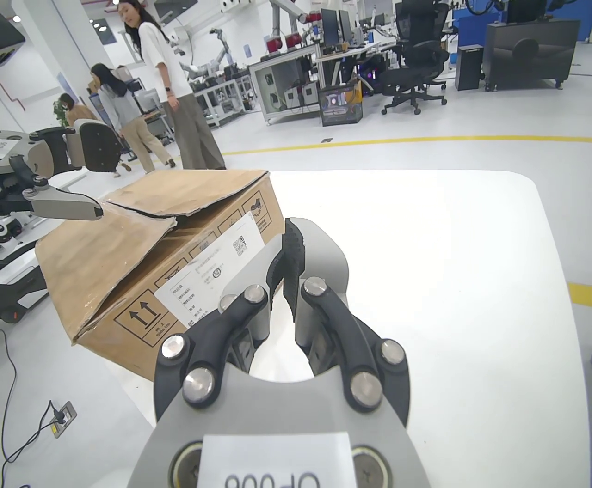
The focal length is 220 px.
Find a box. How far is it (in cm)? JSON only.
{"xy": [103, 270], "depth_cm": 19.4}
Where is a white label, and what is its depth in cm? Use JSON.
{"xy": [305, 460], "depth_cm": 4.9}
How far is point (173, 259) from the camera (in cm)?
19.9
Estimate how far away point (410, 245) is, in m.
0.334
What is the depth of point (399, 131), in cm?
213.0
